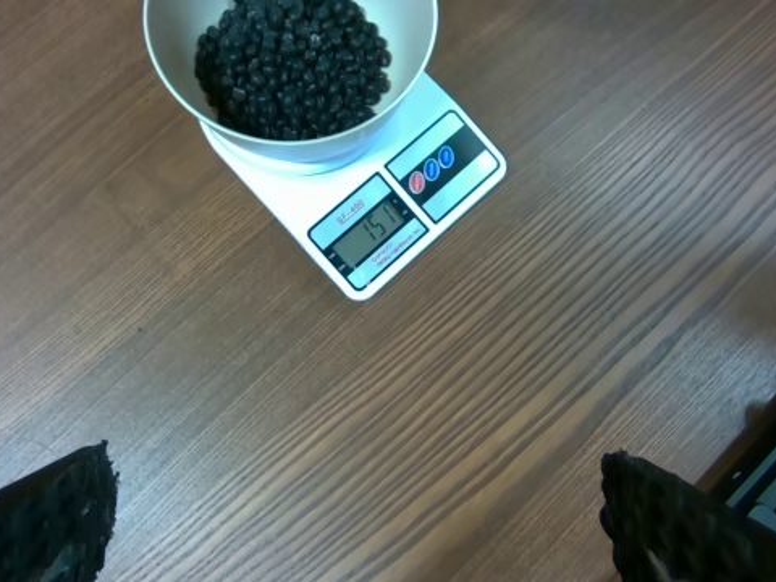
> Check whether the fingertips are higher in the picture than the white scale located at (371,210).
no
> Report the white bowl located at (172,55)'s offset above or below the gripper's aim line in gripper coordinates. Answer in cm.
up 6.2cm
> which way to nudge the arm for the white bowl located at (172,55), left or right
left
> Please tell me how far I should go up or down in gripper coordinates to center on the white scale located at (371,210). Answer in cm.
down 3.8cm
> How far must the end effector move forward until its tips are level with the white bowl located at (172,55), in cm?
about 27.1cm
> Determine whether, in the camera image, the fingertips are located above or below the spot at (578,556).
above
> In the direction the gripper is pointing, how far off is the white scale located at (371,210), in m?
about 0.281m
